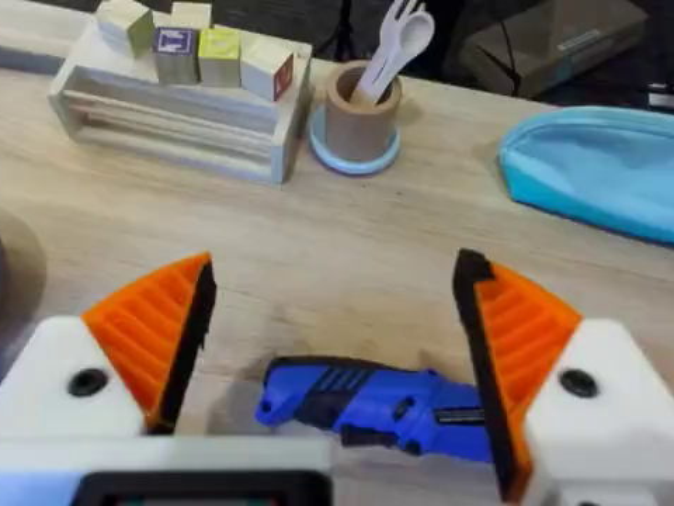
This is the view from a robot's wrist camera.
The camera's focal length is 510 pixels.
The range from the camera to the block rack @ <183, 85> is 39.5 centimeters.
Measured from the camera, the closer of the light blue pouch @ <632, 162> and the screwdriver @ <372, 405> is the screwdriver.
Relative to the camera, point <664, 118> sits at a depth of 37.5 centimeters.
Relative to the camera, the beige cup @ <358, 115> sits at a depth of 38.3 centimeters.
The distance of the light blue pouch @ <632, 162> from the screwdriver @ <372, 405> is about 27.3 centimeters.
